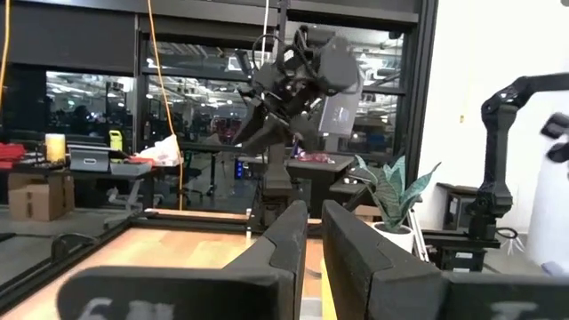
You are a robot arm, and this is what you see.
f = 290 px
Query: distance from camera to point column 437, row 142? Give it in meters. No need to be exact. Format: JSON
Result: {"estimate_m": 2.84}
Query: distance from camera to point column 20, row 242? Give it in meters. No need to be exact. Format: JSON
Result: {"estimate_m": 2.38}
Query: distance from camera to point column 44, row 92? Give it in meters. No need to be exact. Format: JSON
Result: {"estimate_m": 2.84}
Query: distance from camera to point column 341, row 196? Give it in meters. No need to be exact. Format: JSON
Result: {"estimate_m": 1.19}
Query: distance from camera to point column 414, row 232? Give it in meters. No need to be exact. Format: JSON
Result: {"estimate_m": 0.76}
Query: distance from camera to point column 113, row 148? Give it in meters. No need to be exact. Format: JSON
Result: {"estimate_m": 2.08}
